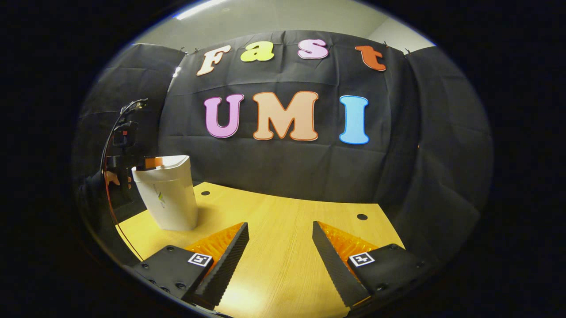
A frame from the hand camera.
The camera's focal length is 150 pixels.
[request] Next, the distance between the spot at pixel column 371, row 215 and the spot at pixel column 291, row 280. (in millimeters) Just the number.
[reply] 552
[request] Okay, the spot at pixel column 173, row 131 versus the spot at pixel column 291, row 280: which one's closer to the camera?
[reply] spot at pixel column 291, row 280
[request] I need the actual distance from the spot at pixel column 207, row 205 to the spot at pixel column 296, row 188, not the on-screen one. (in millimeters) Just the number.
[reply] 503
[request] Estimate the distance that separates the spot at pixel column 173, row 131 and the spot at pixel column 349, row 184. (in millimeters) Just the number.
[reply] 1282
